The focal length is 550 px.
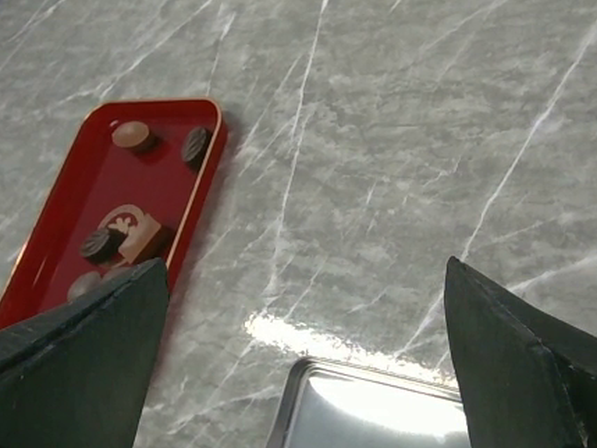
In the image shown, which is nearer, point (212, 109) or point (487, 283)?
point (487, 283)

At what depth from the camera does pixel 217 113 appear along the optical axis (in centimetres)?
43.0

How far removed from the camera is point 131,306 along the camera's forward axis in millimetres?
123

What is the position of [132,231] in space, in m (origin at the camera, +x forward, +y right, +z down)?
(0.445, -0.133, 0.006)

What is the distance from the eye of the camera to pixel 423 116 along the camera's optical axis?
14.36 inches

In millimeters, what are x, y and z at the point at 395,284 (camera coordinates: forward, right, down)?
(327, 59, 36)

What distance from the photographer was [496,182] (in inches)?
12.69

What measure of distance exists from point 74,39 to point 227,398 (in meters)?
0.468

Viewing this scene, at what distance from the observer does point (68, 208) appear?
1.623 ft

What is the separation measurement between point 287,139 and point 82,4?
391 millimetres

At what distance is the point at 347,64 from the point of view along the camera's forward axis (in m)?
0.415

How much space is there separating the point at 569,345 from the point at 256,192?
0.331 meters

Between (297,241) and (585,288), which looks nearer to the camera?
(585,288)

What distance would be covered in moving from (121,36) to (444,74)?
36.7 cm

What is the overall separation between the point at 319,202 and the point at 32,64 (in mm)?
454

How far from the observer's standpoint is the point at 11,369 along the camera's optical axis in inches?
3.11

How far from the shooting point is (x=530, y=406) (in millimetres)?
85

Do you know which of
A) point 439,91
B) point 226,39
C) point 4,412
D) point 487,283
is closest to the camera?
point 4,412

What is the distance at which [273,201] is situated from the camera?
395 millimetres

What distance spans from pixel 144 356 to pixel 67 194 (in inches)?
15.98

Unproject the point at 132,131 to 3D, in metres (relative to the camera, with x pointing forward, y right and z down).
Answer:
(0.473, -0.142, -0.080)

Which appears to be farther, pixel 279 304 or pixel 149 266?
pixel 279 304

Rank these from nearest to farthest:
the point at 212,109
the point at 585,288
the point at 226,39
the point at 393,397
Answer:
the point at 585,288, the point at 393,397, the point at 212,109, the point at 226,39
